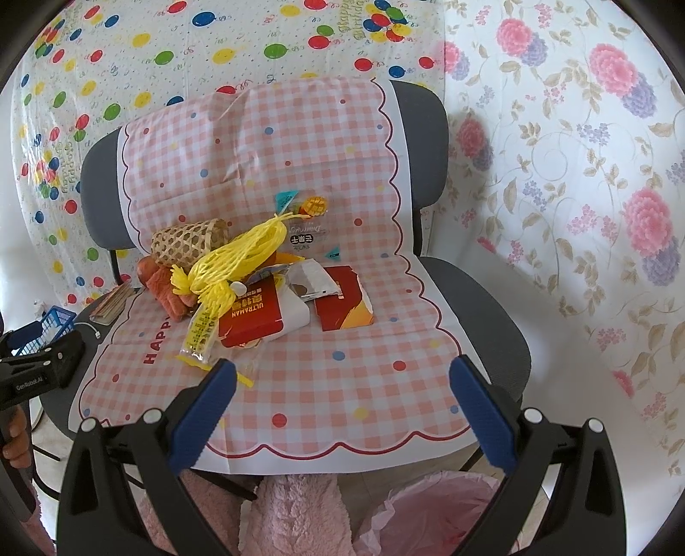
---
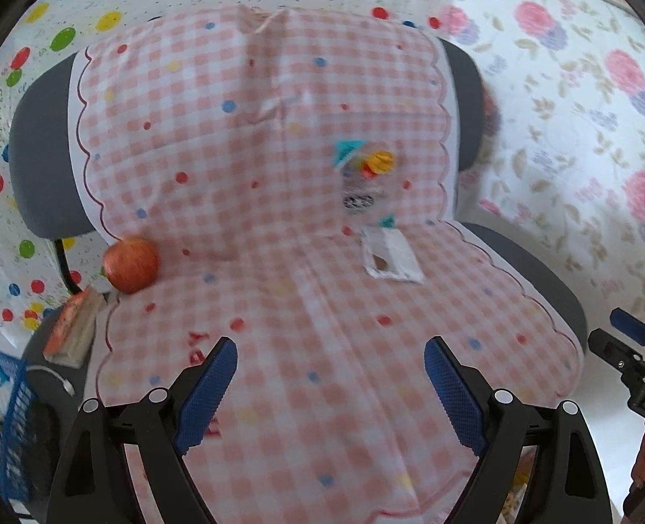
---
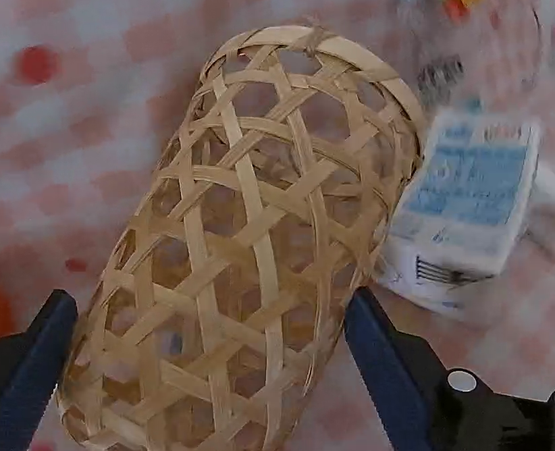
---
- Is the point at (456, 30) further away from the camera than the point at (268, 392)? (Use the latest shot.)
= Yes.
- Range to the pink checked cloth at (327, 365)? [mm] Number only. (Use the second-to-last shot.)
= 216
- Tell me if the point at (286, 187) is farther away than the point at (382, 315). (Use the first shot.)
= Yes.
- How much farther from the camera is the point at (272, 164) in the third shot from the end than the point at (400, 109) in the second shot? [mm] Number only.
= 69
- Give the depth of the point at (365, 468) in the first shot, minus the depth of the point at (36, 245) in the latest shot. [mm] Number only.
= 47
